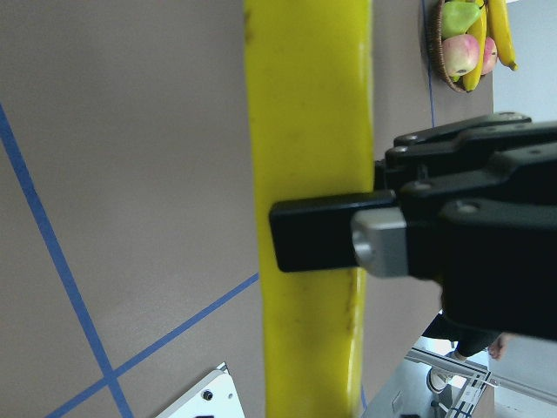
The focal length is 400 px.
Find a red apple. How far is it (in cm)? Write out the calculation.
Position in the image: (461, 48)
Opposite edges: (458, 35), (464, 73)
Span in the image = sqrt((464 - 458)**2 + (73 - 35)**2) = 38 px
Physical span ~ 7.9 cm
Distance = focal length * physical span / span in the image = 400 * 7.9 / 38 = 83.2 cm
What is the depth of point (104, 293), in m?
0.410
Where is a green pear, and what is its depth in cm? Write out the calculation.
Position in the image: (461, 15)
Opposite edges: (442, 20), (477, 20)
Span in the image = 477 - 442 = 35 px
Physical span ~ 6.7 cm
Distance = focal length * physical span / span in the image = 400 * 6.7 / 35 = 76.6 cm
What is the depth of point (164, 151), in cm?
44.2
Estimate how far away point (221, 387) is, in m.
0.523
